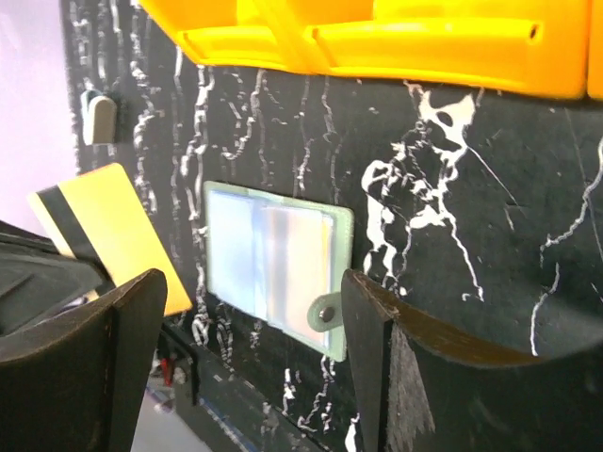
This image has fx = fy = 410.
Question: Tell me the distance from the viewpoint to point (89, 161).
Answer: Roughly 582 mm.

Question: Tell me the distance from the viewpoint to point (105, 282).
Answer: Roughly 204 mm.

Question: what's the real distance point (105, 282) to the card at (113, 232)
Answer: Roughly 30 mm.

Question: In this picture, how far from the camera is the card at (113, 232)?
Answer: Roughly 194 mm.

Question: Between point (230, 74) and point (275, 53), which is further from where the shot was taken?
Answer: Point (230, 74).

